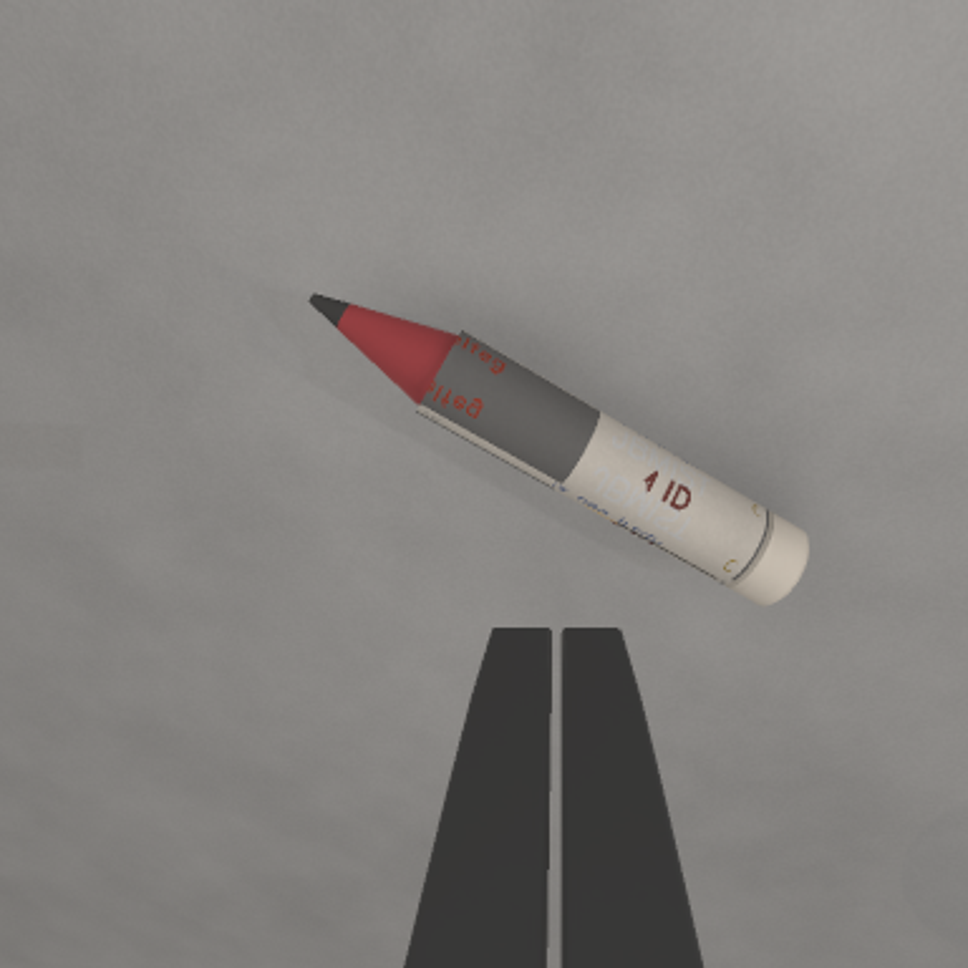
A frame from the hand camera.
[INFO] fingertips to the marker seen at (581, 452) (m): right: 0.00, then up: 0.01, then forward: 0.05
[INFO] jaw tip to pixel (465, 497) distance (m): 0.07
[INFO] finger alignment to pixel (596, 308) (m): right: 0.01, then up: 0.03
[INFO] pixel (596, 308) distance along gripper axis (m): 0.06
